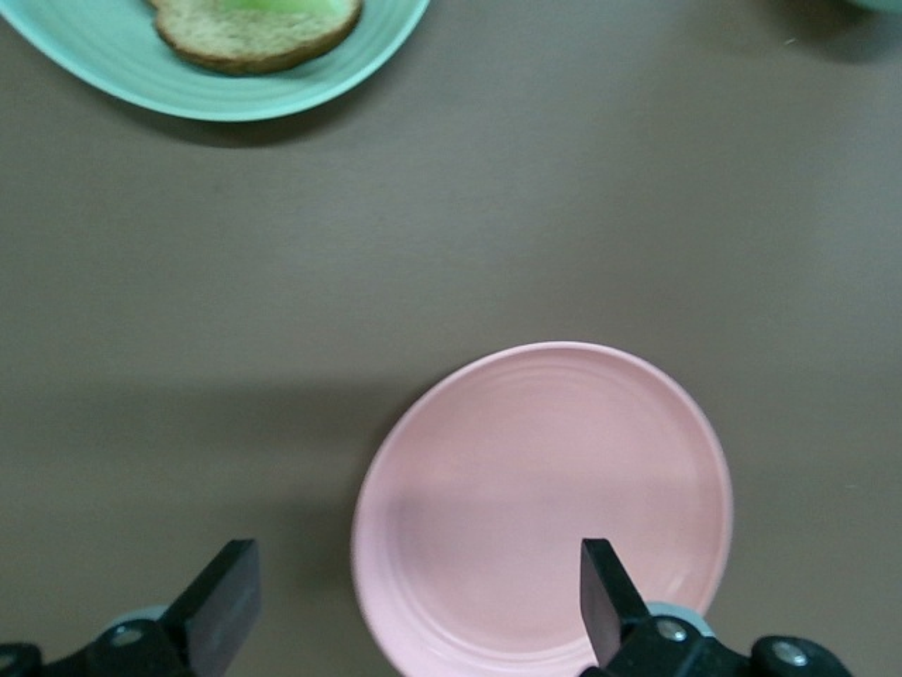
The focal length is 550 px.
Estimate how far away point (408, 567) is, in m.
0.281
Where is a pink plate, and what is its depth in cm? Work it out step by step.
Position in the image: (544, 509)
Endpoints: (355, 509), (732, 509)
Span in the image = 732 − 355 = 377 px
Real span ≈ 19.8 cm
Depth = focal length × real span / span in the image = 550 × 19.8 / 377 = 28.9 cm
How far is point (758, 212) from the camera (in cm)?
30.4
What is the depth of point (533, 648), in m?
0.300
